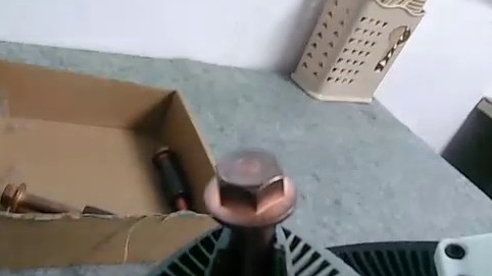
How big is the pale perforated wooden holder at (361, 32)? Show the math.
Actual span ≈ 15.4 cm
Opposite edges: (331, 100), (378, 1)
Span in the image = √((378 - 331)² + (100 - 1)²) = 110 px
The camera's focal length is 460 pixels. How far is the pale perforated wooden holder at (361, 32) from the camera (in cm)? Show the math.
Depth = focal length × actual span / span in the image = 460 × 15.4 / 110 = 64.4 cm
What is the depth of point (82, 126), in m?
0.39
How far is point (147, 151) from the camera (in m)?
0.41
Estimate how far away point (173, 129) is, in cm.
41.2
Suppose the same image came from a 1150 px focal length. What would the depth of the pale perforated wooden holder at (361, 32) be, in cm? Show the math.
Depth = focal length × actual span / span in the image = 1150 × 15.4 / 110 = 161.0 cm
